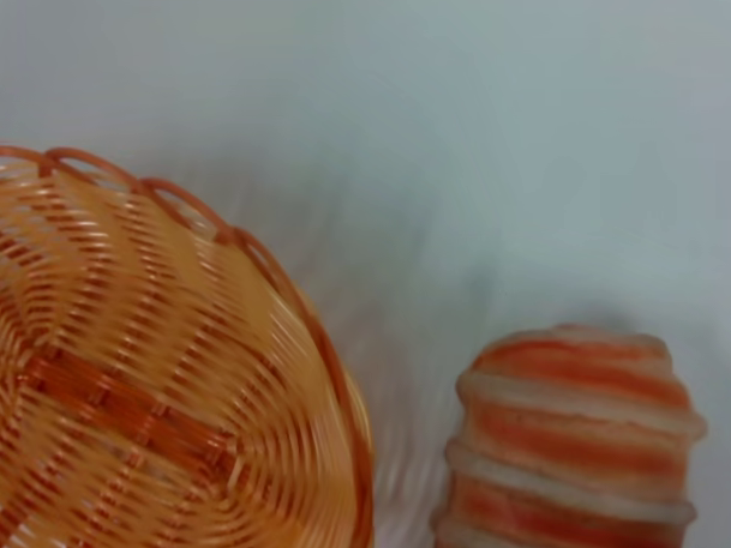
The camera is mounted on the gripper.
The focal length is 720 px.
Prompt: What's the distance from my viewpoint to the bread located at (574, 458)? (in cm) Round it. Reply in plain English.
Response: About 17 cm.

Prompt: What's the front-to-back distance from the point at (559, 452) to the point at (582, 312), relative to the camera? (in cm) Round it. Reply in plain English.
Response: My estimate is 4 cm.

Prompt: quick q: the point at (484, 239) farther from cam than the point at (355, 505)?
Response: Yes

Prompt: How far are the bread located at (574, 458) and the point at (355, 505) from each other? (in cm) Round it. Reply in plain English.
Response: Approximately 6 cm.

Prompt: depth of the point at (141, 302)
(in cm) Round it. Reply in plain English.
Response: I'd estimate 23 cm.

Prompt: How far is the point at (324, 257) from me, looking through this camera? (in cm) Round it. Reply in plain English.
Response: Around 23 cm.

Prompt: Distance of the point at (202, 106) from the lens? (in cm) Round it. Reply in plain English.
Response: Its depth is about 25 cm.

